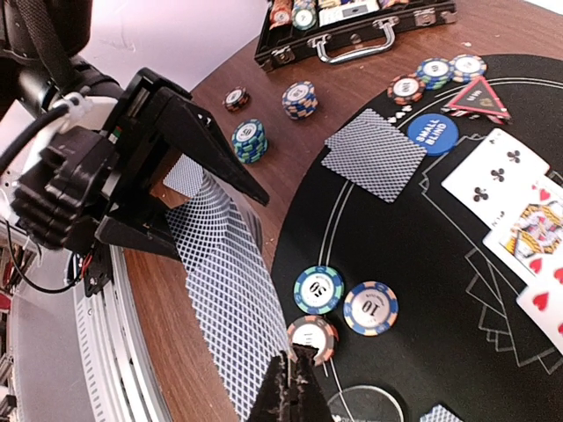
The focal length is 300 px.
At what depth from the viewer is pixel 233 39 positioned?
0.54 metres

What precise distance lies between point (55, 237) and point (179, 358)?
0.24m

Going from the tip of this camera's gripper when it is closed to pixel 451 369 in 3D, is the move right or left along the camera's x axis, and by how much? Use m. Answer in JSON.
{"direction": "right", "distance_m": 0.112}

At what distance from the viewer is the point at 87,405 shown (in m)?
0.29

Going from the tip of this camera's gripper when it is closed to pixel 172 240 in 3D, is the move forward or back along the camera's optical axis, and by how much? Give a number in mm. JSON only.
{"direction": "forward", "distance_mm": 78}

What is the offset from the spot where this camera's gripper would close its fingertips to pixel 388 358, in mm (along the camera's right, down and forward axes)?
(72, 52, 94)

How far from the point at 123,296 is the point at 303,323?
26.5 cm

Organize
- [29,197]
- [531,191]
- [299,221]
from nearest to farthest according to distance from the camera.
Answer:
1. [29,197]
2. [531,191]
3. [299,221]

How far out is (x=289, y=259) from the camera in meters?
0.26

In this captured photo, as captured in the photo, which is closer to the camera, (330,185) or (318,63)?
(330,185)

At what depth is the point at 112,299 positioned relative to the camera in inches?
13.91

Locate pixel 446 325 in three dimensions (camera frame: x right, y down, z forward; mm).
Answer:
(113, 82, 178)

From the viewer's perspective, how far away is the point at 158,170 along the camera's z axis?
0.20 m

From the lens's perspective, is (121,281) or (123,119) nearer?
(123,119)

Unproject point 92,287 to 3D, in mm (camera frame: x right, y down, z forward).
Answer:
(-290, 118, 374)

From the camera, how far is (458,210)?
0.21m

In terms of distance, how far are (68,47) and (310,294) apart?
0.24 m

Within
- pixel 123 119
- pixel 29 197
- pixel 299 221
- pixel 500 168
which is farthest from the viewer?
pixel 299 221

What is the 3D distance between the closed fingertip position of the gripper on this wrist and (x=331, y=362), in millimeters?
131

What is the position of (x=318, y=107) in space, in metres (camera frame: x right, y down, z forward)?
(0.039, -0.119, 0.337)

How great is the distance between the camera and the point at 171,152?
194mm

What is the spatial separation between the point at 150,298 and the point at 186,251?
0.21 metres

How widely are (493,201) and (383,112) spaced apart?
145 millimetres

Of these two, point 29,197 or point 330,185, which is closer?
point 29,197

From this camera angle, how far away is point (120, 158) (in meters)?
0.14

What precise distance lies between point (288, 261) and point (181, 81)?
46.8 centimetres

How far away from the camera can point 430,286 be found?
196 millimetres
